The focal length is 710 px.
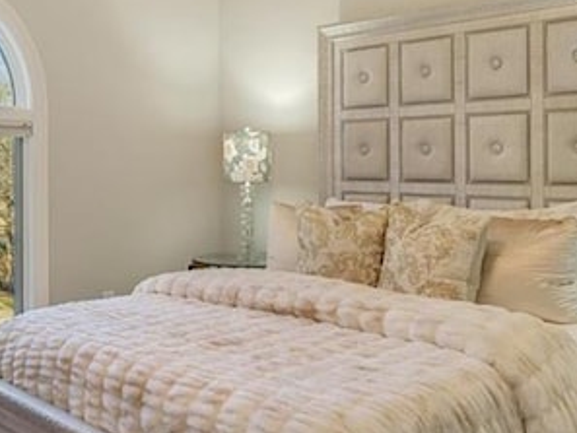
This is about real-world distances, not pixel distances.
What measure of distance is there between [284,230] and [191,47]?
5.68ft

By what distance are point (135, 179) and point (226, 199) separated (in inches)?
33.7

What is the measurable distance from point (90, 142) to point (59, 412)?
7.25 ft

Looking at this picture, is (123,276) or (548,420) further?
(123,276)

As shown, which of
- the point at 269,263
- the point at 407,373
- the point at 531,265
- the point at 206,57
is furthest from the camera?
the point at 206,57

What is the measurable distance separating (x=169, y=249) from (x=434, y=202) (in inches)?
71.7

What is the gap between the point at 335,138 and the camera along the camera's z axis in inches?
173

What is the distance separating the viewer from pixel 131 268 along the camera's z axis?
4561 mm

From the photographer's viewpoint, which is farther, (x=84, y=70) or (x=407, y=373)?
(x=84, y=70)

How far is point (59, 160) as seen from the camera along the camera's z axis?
161 inches

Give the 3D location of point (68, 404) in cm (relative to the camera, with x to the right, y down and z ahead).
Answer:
(-74, 64, 239)

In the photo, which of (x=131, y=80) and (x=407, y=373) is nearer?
(x=407, y=373)

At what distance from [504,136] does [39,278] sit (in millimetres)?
2613

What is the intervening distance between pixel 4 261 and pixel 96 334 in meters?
1.79

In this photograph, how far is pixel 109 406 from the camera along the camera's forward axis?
2232 mm

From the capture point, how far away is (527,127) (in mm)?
3722

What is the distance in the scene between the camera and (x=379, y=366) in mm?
2272

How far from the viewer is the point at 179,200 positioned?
16.0 feet

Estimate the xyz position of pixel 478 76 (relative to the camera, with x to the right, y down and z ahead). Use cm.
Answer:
(95, -72, 384)

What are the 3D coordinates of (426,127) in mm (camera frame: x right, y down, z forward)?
(728, -492, 4043)

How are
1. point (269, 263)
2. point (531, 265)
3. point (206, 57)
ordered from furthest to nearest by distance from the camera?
point (206, 57)
point (269, 263)
point (531, 265)

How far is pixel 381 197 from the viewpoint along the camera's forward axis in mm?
4236

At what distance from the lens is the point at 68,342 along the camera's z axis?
2.47m
